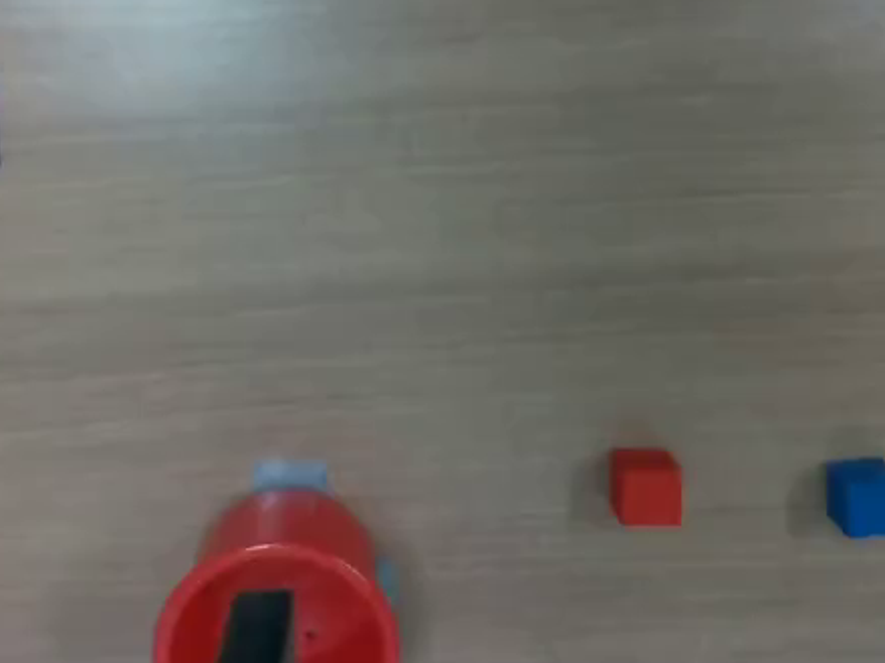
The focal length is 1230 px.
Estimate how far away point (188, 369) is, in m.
0.535
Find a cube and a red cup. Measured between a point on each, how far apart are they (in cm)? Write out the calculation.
Cube: pixel (863, 486), depth ≈ 52.7 cm
Red cup: pixel (295, 541), depth ≈ 48.0 cm
Gap across the image ≈ 23.8 cm
Depth gap = 52.7 − 48.0 = 4.7 cm
Distance = √(gap across the image² + depth gap²) = √(23.8² + 4.7²) = 24.3 cm
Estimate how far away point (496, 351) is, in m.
0.539
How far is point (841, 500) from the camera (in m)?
0.535
